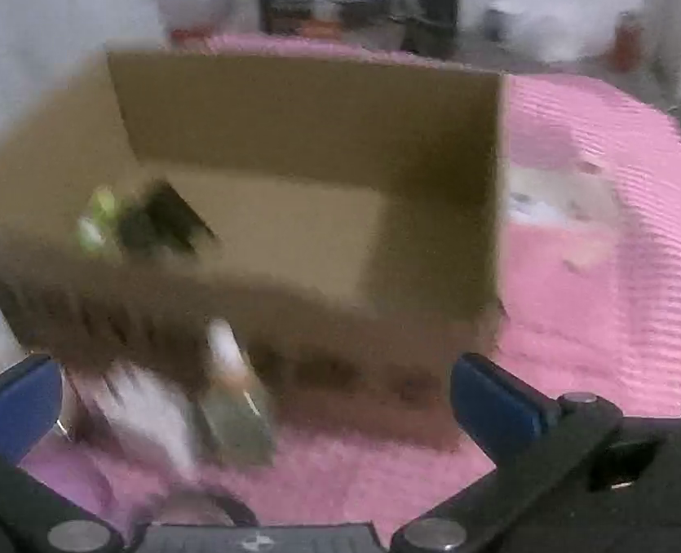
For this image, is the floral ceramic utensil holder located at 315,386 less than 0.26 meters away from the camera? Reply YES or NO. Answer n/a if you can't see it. n/a
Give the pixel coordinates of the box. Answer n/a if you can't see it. 312,165
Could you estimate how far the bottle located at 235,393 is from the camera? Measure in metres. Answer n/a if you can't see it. 0.255 meters
